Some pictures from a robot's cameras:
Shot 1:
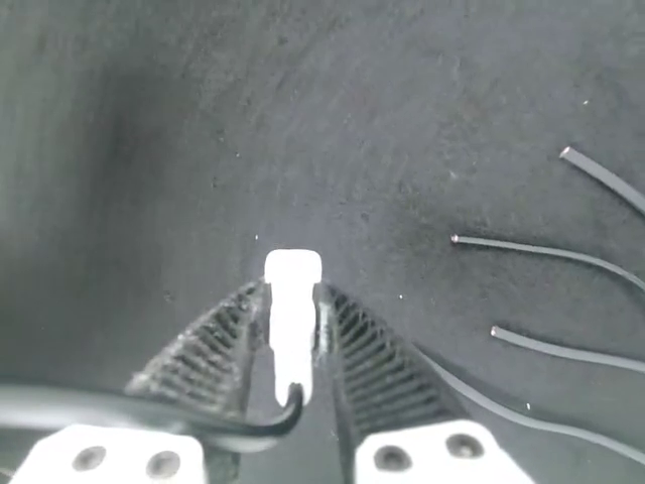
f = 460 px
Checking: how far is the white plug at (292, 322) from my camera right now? About 12.2 centimetres.
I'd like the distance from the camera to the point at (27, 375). About 19.7 centimetres.
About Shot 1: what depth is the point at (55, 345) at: About 19.4 centimetres.
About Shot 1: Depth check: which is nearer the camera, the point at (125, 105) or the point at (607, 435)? The point at (125, 105).
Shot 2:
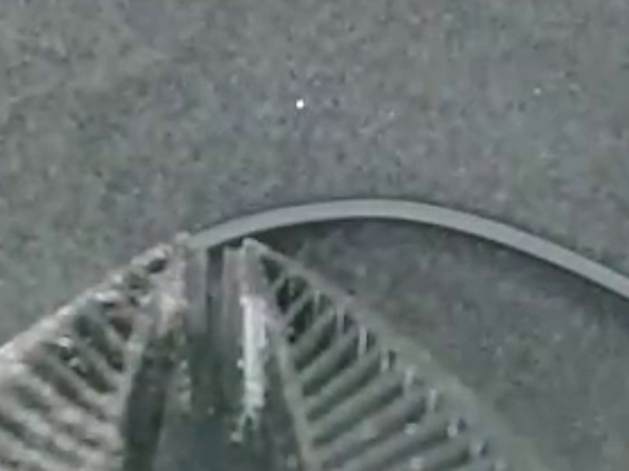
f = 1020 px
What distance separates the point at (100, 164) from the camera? About 13.4 centimetres.
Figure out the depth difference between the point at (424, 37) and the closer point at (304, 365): About 3.1 centimetres.
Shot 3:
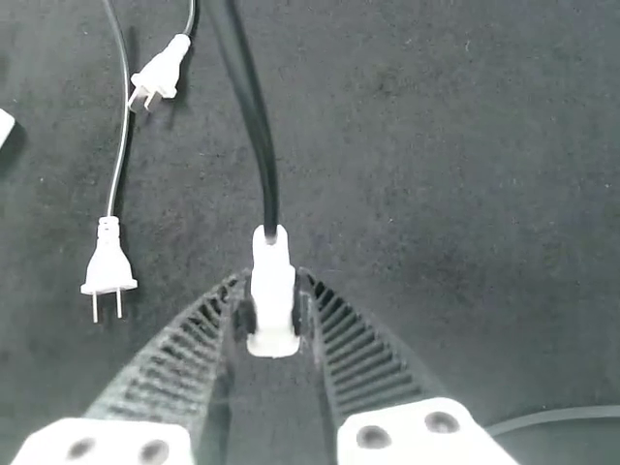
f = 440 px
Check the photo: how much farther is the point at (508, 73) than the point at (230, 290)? About 10.9 centimetres.
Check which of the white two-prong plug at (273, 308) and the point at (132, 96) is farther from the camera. The point at (132, 96).
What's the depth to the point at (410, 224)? About 21.5 centimetres.
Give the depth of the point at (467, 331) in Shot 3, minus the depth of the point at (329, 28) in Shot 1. 3.7 centimetres.
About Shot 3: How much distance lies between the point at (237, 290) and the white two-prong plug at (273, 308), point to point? About 1.1 centimetres.
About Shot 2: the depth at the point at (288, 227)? About 14.0 centimetres.
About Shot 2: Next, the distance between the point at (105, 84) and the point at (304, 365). About 4.8 centimetres.
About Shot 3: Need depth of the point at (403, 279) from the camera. About 20.9 centimetres.
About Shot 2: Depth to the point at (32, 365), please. About 10.4 centimetres.
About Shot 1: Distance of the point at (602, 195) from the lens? About 17.8 centimetres.
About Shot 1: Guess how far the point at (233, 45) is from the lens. About 16.6 centimetres.
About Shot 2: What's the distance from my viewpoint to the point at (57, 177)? About 13.3 centimetres.
